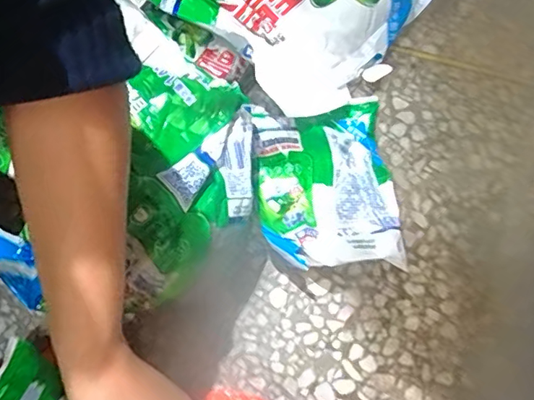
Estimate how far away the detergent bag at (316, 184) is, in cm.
47.0
